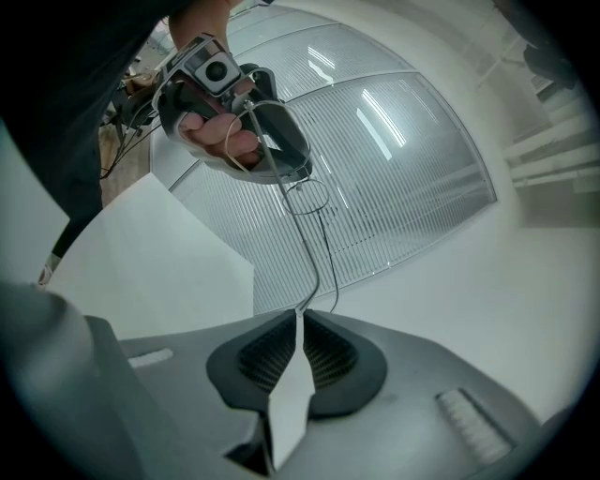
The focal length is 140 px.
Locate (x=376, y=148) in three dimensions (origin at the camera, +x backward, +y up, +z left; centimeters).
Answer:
(-56.2, 43.0, -36.3)

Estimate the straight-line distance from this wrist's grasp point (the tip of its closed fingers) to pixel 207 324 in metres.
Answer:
0.39

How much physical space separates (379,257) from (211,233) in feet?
2.33

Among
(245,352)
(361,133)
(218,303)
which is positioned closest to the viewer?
(245,352)

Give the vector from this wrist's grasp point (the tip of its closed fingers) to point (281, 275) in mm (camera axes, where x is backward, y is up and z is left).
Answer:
(-566, -125, 83)

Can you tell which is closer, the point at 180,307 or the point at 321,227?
the point at 180,307

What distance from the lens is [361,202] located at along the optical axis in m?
0.59

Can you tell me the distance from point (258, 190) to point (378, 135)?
66.2 centimetres

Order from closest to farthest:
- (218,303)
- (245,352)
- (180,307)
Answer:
1. (245,352)
2. (180,307)
3. (218,303)

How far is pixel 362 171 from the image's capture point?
1.907ft

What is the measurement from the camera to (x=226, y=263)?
50.3 centimetres

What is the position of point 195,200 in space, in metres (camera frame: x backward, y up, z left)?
(-0.757, 0.242, 0.657)

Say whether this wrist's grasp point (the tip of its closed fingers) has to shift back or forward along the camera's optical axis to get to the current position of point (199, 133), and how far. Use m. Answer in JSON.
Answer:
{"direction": "back", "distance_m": 0.025}

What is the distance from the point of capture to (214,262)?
449 mm

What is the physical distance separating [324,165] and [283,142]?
1.909ft

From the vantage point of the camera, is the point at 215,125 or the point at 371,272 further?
the point at 371,272

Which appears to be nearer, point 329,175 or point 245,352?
point 245,352

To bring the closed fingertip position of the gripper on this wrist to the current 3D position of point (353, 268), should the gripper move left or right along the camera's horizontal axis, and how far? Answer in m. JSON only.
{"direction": "right", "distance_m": 0.251}

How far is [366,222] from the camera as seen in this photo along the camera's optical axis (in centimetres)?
59.6

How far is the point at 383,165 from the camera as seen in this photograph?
1.846ft

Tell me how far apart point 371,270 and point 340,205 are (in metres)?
0.33

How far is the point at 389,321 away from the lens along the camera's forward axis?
513mm

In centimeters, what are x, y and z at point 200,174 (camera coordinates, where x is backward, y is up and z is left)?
(-74.3, 40.3, 63.2)

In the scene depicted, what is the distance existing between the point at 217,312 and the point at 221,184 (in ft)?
2.17

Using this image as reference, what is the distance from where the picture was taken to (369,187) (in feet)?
1.91

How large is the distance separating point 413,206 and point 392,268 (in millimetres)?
312

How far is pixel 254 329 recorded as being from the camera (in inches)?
2.68
